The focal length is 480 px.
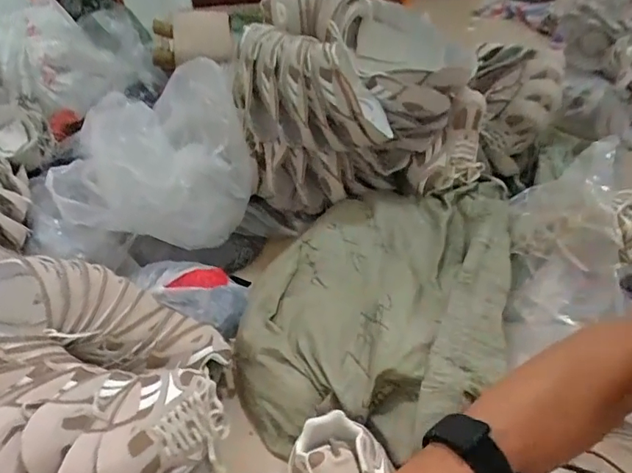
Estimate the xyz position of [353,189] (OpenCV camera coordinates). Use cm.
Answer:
(9.0, -11.1, 114.0)

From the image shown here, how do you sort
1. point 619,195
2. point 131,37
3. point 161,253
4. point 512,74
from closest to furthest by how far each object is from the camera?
1. point 619,195
2. point 161,253
3. point 512,74
4. point 131,37

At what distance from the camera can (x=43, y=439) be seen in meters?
0.59

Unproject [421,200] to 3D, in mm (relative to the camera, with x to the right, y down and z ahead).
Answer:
(222, -75, 1009)

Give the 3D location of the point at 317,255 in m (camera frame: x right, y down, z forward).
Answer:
(0.004, 0.038, 0.968)

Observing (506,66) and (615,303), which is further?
(506,66)

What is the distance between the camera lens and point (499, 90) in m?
1.28

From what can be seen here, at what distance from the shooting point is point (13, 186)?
1044 mm

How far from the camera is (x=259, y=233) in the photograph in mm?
1167

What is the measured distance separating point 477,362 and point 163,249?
701 mm

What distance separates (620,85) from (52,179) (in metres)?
1.70

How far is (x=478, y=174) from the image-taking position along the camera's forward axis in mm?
1116

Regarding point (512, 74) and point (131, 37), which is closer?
point (512, 74)

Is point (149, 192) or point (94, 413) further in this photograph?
point (149, 192)

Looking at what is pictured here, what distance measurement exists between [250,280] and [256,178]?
244 mm

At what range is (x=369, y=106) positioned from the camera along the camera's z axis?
1.04m

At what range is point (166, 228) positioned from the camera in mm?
1035

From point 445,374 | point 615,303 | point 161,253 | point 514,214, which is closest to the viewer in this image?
point 445,374

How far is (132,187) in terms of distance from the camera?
3.257 feet

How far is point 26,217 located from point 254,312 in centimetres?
57.1

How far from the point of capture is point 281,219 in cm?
121.0

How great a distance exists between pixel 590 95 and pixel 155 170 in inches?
53.33

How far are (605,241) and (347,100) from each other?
531 mm
